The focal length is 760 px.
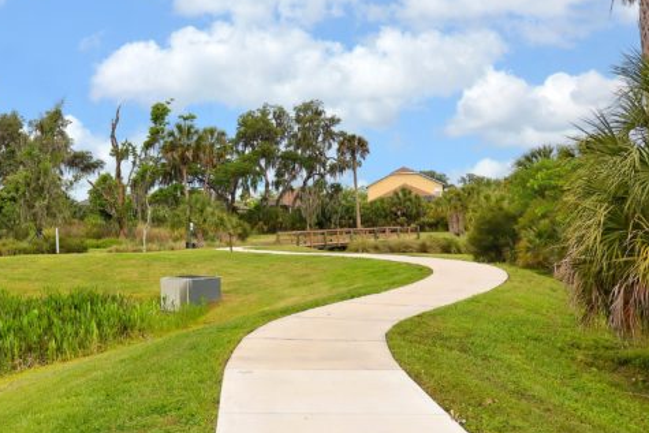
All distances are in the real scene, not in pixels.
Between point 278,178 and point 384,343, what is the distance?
63.0m

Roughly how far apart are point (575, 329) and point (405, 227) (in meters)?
38.2

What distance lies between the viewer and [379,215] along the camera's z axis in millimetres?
61222

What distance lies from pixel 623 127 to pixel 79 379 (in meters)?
6.63

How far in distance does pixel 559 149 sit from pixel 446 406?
19424mm

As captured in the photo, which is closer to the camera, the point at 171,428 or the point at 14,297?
the point at 171,428

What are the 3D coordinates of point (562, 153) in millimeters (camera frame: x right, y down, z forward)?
(6267, -1771, 22208)

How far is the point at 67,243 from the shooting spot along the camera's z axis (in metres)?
35.3

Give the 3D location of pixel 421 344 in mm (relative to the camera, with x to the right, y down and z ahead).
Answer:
(1033, 1428, 9157)

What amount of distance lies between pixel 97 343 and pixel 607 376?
307 inches

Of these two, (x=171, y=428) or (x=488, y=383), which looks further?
(x=488, y=383)

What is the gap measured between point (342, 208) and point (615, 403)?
5579 centimetres

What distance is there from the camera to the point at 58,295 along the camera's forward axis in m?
17.4

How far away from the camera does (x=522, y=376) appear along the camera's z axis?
851cm

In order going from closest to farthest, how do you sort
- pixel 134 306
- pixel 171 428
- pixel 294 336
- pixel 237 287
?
pixel 171 428 < pixel 294 336 < pixel 134 306 < pixel 237 287

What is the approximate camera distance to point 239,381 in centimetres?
698

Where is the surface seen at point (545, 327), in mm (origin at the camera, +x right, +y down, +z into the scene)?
(3075, 1548, 11968)

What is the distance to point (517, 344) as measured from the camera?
1031cm

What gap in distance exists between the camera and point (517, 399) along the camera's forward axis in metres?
7.31

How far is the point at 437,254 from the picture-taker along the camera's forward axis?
3053 cm

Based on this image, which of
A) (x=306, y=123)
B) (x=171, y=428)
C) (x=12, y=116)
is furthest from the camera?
(x=306, y=123)

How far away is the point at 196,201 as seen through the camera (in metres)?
40.4

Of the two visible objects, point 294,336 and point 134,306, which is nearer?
point 294,336
